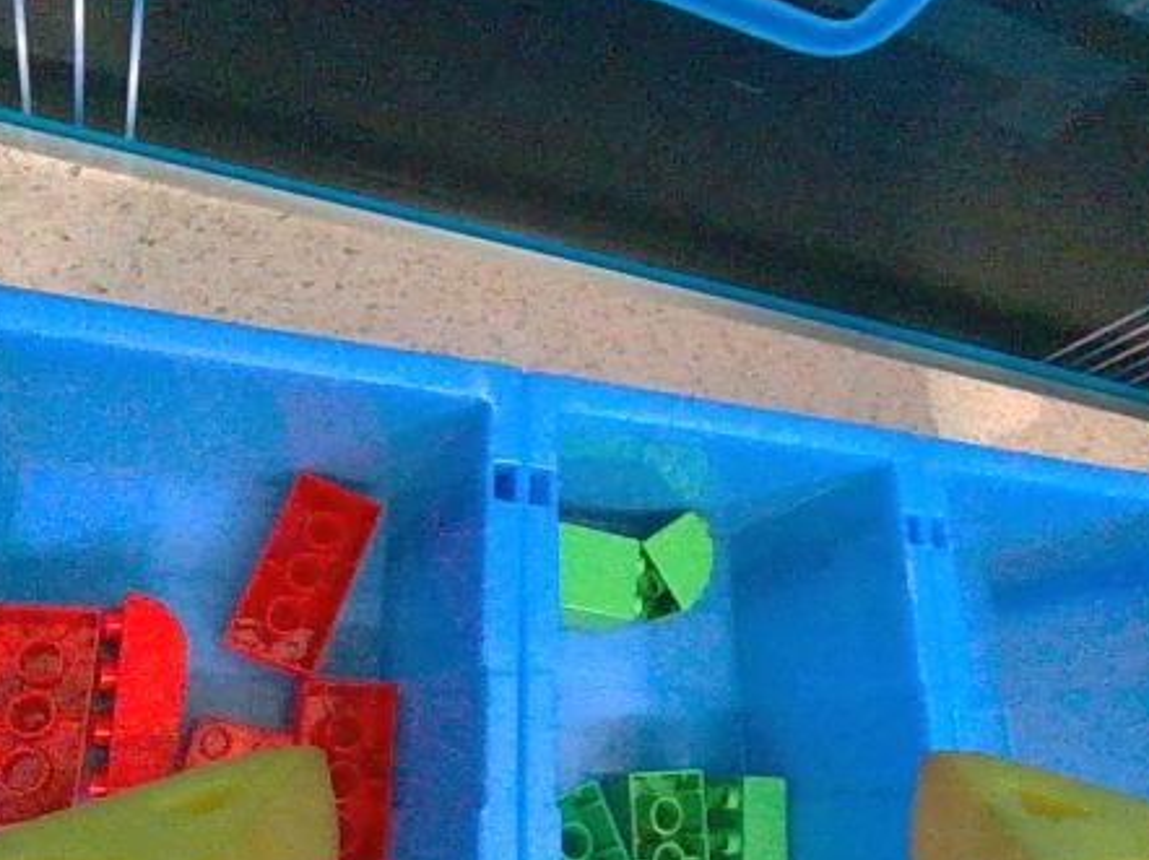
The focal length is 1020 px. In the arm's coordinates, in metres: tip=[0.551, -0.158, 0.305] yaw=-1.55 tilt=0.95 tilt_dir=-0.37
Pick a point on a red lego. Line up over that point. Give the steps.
Red lego: at (289, 604)
Where the gripper would land: (218, 825)
Error right in the picture ≈ 0.011 m
Error up in the picture ≈ 0.072 m
Picture right, in the arm's axes = (cos(yaw), sin(yaw)) = (cos(-1.55), sin(-1.55)) = (0.021, -1.000)
Picture up, in the arm's axes = (-sin(yaw), cos(yaw)) = (1.000, 0.021)
Move = error right × picture right + error up × picture up = 0.011 × (0.021, -1.000) + 0.072 × (1.000, 0.021) = (0.072, -0.009) m
Goal = tip + move = (0.551, -0.158) + (0.072, -0.009) = (0.623, -0.167) m
Length of the move = √(0.072² + (-0.009)²) = 0.073 m
Lined up before the move (within 0.02 m)? 0.073 ≥ 0.02, so no
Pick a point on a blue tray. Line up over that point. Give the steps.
Blue tray: at (913, 596)
Where the gripper would land: (218, 825)
Error right in the picture ≈ 0.203 m
Error up in the picture ≈ 0.076 m
Picture right, in the arm's axes = (cos(yaw), sin(yaw)) = (cos(-1.55), sin(-1.55)) = (0.021, -1.000)
Picture up, in the arm's axes = (-sin(yaw), cos(yaw)) = (1.000, 0.021)
Move = error right × picture right + error up × picture up = 0.203 × (0.021, -1.000) + 0.076 × (1.000, 0.021) = (0.080, -0.201) m
Goal = tip + move = (0.551, -0.158) + (0.080, -0.201) = (0.631, -0.359) m
Length of the move = √(0.080² + (-0.201)²) = 0.216 m
Lined up before the move (within 0.02 m)? 0.216 ≥ 0.02, so no
